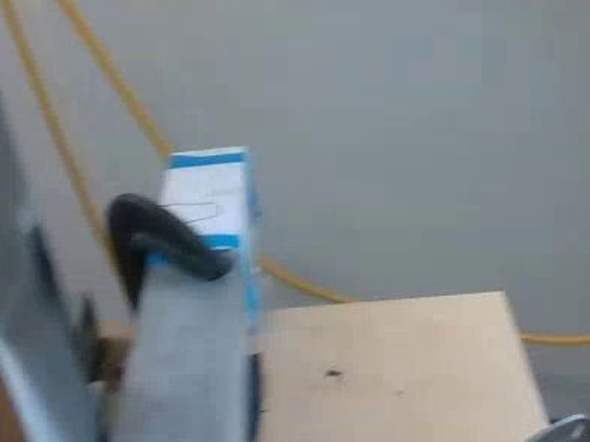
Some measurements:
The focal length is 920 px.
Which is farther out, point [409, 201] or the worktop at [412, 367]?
point [409, 201]
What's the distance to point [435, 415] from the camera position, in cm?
approximately 69.3 cm
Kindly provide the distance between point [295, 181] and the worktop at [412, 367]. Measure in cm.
approximately 56.9 cm
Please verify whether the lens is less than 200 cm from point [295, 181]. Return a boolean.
true
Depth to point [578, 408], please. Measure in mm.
approximately 1449 mm
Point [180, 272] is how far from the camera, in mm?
approximately 772 mm
